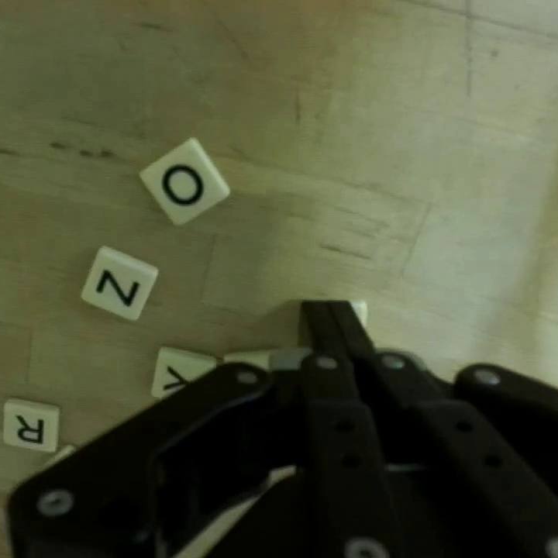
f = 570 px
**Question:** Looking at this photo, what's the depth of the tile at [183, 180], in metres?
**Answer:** 0.156

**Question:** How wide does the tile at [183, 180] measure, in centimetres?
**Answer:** 1.9

